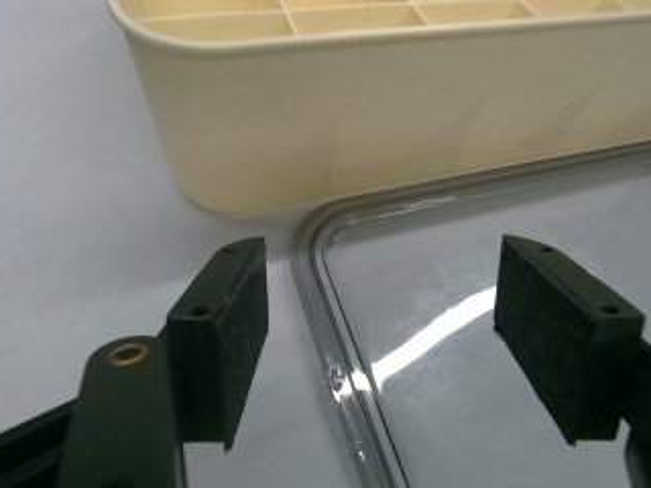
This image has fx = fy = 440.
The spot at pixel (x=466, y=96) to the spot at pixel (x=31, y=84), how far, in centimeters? About 20.0 cm.
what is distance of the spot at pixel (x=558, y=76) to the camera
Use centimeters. Roughly 16.2 cm.
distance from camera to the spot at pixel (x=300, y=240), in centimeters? About 17.2 cm from the camera.
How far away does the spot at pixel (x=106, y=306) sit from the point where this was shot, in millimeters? It's 151 mm away.
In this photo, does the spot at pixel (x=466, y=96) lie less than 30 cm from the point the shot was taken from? yes
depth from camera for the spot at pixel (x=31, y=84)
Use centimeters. About 21.3 cm.
